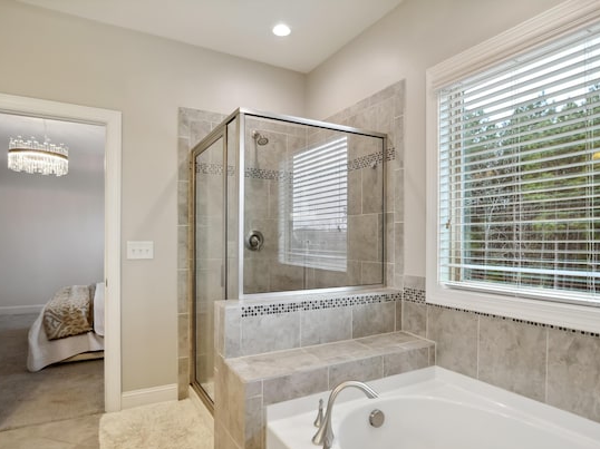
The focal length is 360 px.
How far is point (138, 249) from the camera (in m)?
2.658
